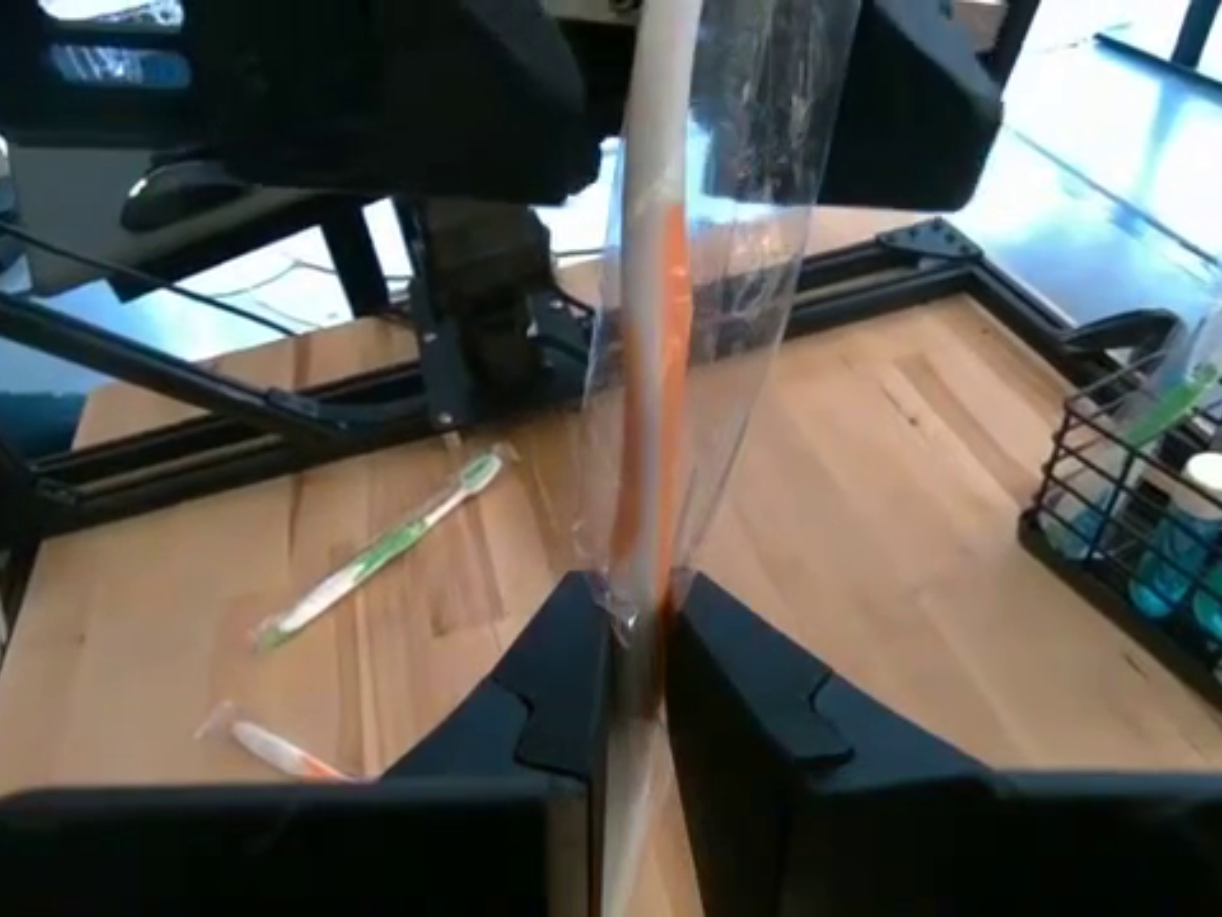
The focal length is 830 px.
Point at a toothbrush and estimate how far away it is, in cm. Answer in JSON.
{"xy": [482, 469], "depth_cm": 56.8}
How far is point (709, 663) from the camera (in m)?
0.081
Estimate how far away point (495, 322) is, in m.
0.587
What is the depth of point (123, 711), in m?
0.479
